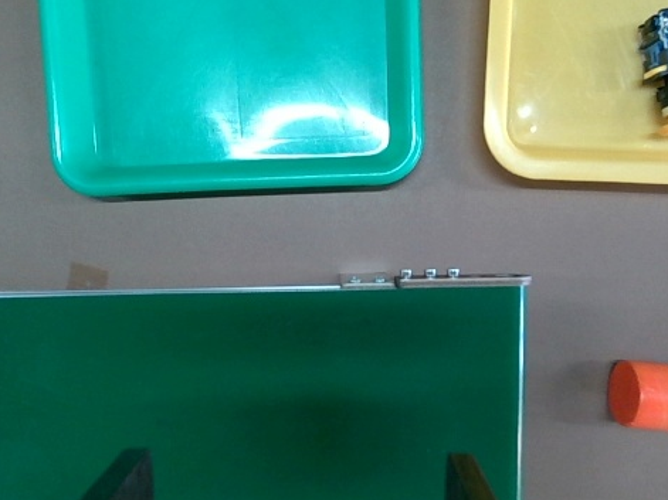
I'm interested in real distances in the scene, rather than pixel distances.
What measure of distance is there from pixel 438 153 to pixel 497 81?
61 millimetres

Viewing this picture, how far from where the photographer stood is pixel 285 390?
33.4 cm

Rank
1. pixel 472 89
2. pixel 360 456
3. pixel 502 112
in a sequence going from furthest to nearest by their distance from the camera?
pixel 472 89 > pixel 502 112 > pixel 360 456

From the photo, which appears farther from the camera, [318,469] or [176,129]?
[176,129]

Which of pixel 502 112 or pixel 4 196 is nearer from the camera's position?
pixel 502 112

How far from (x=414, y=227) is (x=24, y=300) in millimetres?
259

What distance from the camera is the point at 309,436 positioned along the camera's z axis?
33.6 cm

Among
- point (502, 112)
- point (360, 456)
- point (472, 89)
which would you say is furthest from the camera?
point (472, 89)

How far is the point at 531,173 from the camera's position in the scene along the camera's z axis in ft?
1.187

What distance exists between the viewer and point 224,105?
1.293 feet

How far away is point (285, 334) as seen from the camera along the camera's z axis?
0.332m

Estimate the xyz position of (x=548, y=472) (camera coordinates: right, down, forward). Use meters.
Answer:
(0.161, 0.167, 0.402)

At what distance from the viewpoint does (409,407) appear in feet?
1.092

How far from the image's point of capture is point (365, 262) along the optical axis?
1.303 feet

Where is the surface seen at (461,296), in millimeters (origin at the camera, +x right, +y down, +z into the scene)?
(76, 28, 326)

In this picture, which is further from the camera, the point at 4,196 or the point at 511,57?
the point at 4,196

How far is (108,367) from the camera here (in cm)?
33.8

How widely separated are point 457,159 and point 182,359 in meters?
0.229

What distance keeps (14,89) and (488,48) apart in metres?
0.334

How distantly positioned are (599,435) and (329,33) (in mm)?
352

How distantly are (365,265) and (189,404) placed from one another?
0.153 m

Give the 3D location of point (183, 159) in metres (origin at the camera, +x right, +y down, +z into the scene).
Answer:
(-0.108, -0.065, 0.398)

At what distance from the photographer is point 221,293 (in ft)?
1.089
